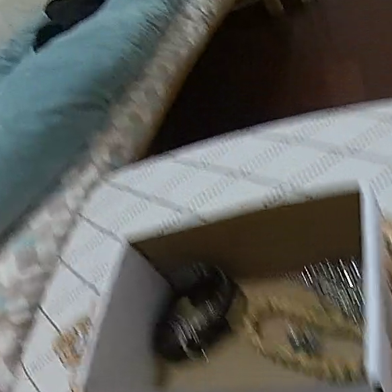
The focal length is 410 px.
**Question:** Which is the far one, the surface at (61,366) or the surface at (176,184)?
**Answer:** The surface at (176,184).

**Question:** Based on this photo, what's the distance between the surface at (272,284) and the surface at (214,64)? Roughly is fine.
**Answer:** 175 centimetres.

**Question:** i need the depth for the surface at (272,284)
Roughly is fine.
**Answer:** 30 centimetres.

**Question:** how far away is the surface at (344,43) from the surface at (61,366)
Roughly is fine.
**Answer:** 154 centimetres.

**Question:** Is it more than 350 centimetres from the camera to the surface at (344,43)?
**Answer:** No.

